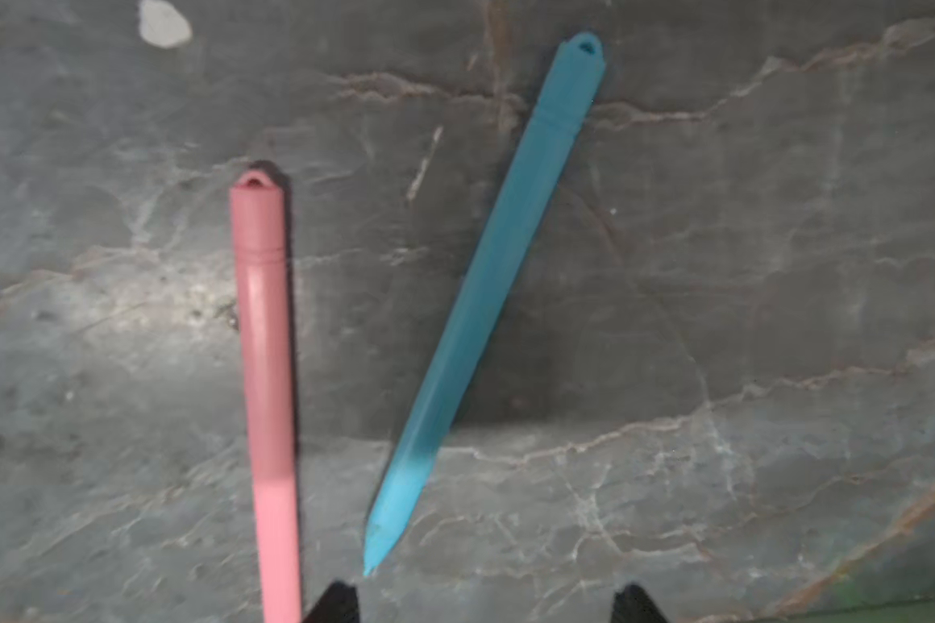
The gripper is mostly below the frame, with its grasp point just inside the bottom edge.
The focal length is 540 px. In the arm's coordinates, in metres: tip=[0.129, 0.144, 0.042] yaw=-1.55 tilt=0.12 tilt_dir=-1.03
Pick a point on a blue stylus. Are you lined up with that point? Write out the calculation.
Blue stylus: pixel (578, 68)
Where the gripper would land: (487, 465)
Error right in the picture: about 0.016 m
Error up in the picture: about 0.081 m
Picture right, in the arm's axes = (cos(yaw), sin(yaw)) = (cos(-1.55), sin(-1.55)) = (0.021, -1.000)
Picture up, in the arm's axes = (-sin(yaw), cos(yaw)) = (1.000, 0.021)
Move = error right * picture right + error up * picture up = 0.016 * (0.021, -1.000) + 0.081 * (1.000, 0.021) = (0.081, -0.014) m
Goal = tip + move = (0.129, 0.144) + (0.081, -0.014) = (0.210, 0.130) m
Distance to move = sqrt(0.081^2 + (-0.014)^2) = 0.082 m
Lined up (within 0.02 m)? 0.082 >= 0.02, so no
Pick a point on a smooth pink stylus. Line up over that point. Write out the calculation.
Smooth pink stylus: pixel (255, 192)
Where the gripper would land: (487, 465)
Error right in the picture: about -0.041 m
Error up in the picture: about 0.062 m
Picture right, in the arm's axes = (cos(yaw), sin(yaw)) = (cos(-1.55), sin(-1.55)) = (0.021, -1.000)
Picture up, in the arm's axes = (-sin(yaw), cos(yaw)) = (1.000, 0.021)
Move = error right * picture right + error up * picture up = -0.041 * (0.021, -1.000) + 0.062 * (1.000, 0.021) = (0.061, 0.042) m
Goal = tip + move = (0.129, 0.144) + (0.061, 0.042) = (0.190, 0.186) m
Distance to move = sqrt(0.061^2 + 0.042^2) = 0.074 m
Lined up already (within 0.02 m)? 0.074 >= 0.02, so no
